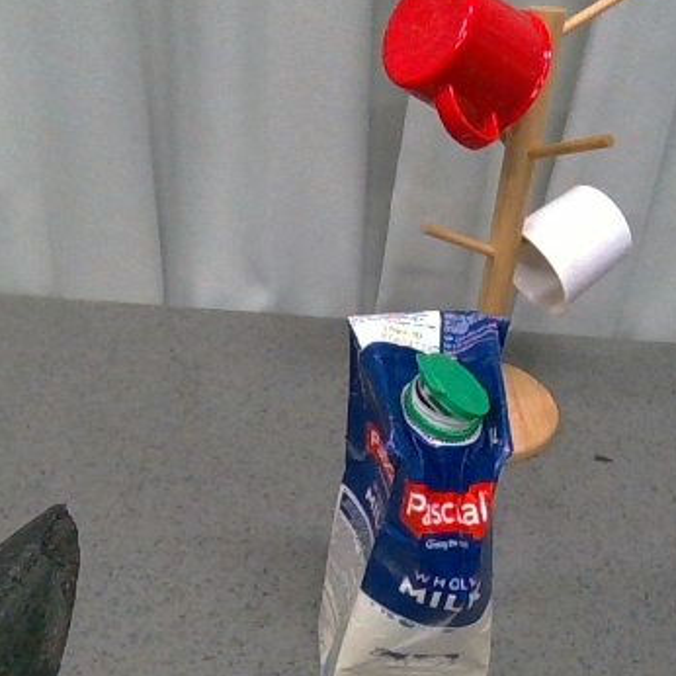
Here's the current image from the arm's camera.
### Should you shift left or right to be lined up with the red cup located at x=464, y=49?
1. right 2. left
1

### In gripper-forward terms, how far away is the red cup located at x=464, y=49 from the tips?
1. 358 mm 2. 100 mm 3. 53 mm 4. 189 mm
1

